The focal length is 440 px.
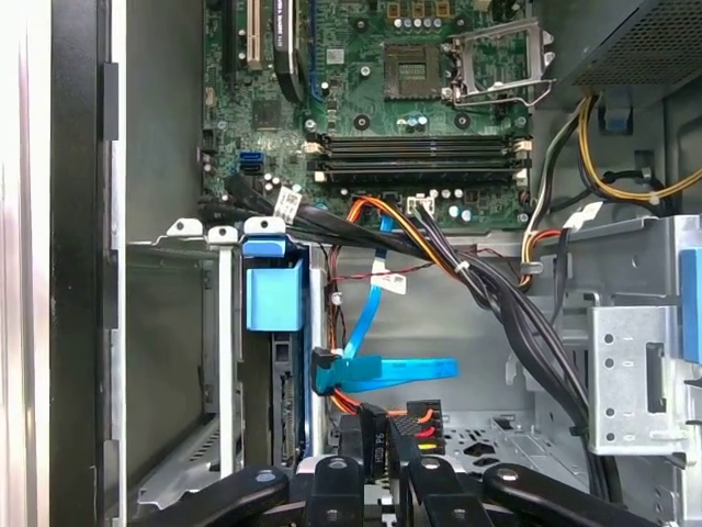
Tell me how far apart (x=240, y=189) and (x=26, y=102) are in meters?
0.226

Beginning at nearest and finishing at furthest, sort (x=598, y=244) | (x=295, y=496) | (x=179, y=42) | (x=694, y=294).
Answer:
(x=295, y=496)
(x=694, y=294)
(x=598, y=244)
(x=179, y=42)

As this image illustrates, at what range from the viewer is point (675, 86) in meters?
0.295

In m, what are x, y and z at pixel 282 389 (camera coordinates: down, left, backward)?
(0.052, 0.028, -0.188)

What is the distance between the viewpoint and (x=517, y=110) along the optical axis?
0.321 m

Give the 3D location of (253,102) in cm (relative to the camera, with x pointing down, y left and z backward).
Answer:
(-12.4, 7.1, -32.5)

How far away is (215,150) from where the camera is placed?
31.9 centimetres

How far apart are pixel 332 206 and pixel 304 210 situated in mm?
69

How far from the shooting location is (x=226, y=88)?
327 mm

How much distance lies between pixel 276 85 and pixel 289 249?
0.635ft

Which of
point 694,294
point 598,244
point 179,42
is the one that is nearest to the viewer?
point 694,294

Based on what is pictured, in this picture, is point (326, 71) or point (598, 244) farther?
point (326, 71)

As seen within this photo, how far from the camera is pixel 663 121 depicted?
33.0cm

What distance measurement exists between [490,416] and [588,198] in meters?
0.183

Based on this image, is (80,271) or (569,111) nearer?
(80,271)

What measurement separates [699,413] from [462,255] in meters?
0.141

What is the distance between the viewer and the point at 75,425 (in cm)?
16.7

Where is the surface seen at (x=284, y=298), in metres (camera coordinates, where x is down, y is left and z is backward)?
(0.012, 0.027, -0.183)

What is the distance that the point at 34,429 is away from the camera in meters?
0.346

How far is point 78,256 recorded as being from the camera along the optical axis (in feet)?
0.551

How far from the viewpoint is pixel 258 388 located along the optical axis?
187 mm

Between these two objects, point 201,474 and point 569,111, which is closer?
point 201,474

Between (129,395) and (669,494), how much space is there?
25.1cm
